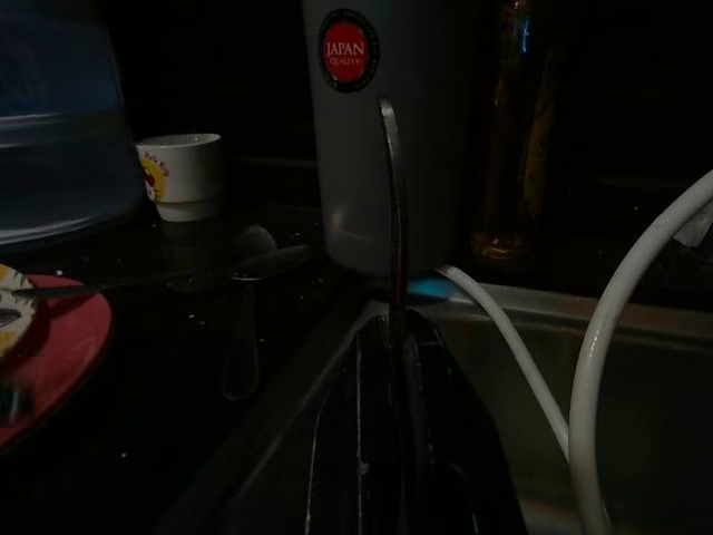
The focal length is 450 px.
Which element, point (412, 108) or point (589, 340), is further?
point (412, 108)

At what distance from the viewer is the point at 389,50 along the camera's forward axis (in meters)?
0.28

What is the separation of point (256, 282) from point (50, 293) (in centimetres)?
14.0

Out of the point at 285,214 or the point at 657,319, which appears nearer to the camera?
the point at 657,319

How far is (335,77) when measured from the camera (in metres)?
0.29

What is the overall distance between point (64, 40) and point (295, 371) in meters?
0.39

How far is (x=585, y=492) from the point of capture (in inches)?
6.45

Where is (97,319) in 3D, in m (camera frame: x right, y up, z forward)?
(-0.158, -0.038, 0.274)

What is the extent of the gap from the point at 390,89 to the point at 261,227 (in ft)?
0.76

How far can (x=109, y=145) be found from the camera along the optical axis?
0.47 m

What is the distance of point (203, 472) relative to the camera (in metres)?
0.20

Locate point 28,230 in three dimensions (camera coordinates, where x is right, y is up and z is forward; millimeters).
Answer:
(-309, 25, 424)

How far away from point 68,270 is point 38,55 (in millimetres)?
197

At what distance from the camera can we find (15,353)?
0.25m

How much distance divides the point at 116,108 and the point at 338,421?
1.683ft

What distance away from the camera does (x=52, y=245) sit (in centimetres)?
43.9

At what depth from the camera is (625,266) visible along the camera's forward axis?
0.20 m

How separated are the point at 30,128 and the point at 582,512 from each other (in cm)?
49.7

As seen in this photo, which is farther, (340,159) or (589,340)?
(340,159)

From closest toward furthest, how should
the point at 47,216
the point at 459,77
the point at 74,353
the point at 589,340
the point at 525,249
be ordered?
the point at 589,340, the point at 74,353, the point at 459,77, the point at 525,249, the point at 47,216

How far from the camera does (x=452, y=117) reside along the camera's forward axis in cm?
30.5

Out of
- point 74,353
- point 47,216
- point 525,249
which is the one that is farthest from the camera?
point 47,216

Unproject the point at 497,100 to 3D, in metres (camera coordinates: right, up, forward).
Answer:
(0.103, 0.112, 0.321)
